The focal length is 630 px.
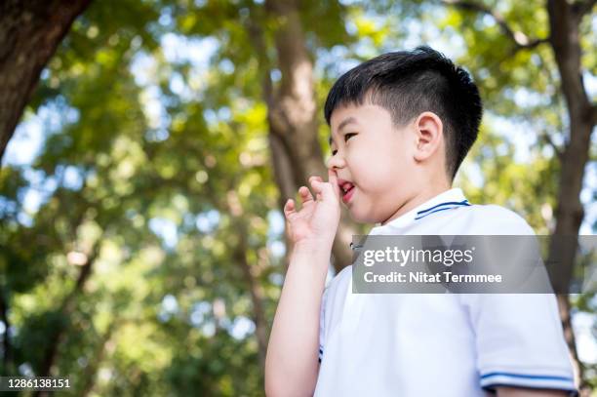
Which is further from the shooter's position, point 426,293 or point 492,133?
point 492,133

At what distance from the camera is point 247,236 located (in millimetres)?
12602

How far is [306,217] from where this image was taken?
5.05ft

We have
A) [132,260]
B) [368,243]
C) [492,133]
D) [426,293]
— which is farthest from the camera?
[132,260]

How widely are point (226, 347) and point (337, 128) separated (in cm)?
1258

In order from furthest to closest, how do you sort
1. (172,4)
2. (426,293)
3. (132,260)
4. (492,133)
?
(132,260) → (492,133) → (172,4) → (426,293)

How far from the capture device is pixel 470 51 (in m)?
7.47

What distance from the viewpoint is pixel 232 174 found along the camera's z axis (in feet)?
38.7

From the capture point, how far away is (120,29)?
534 centimetres

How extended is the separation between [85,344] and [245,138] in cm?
487

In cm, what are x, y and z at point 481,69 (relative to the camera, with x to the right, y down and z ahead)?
(198, -139, 686)

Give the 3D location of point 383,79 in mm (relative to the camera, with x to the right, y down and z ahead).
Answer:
(203, -284, 1512)

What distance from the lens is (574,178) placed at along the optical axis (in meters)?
5.38

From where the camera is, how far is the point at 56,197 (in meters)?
10.9

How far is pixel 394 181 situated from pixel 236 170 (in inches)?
412

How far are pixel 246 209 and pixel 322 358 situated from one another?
12.2 metres

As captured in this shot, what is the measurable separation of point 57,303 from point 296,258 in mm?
12149

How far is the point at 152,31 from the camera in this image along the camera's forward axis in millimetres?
5750

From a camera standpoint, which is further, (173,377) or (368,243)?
(173,377)

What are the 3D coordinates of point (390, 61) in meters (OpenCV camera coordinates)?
(0.23, -0.33, 1.55)

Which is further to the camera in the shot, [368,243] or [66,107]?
[66,107]

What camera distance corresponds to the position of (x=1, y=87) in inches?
102

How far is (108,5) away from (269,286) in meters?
9.75
